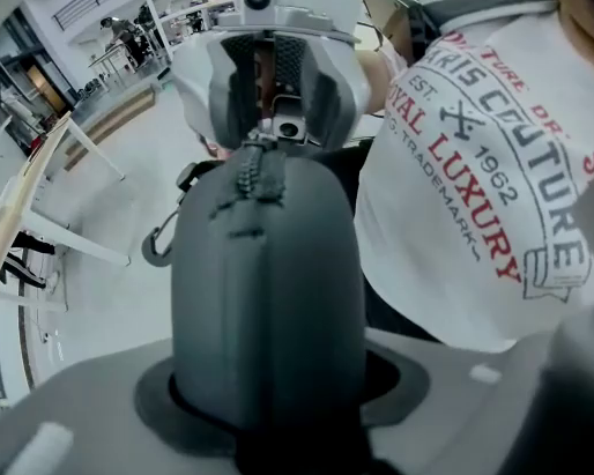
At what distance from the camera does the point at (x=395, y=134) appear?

The depth is 21.3cm.

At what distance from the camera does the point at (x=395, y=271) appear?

The depth is 28.1cm.

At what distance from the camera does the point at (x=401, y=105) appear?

The depth is 18.2cm.

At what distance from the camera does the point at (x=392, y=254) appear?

The depth is 28.0cm.

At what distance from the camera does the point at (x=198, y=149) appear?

The depth is 107.8cm.

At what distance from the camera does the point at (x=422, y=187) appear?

The depth is 19.5cm.

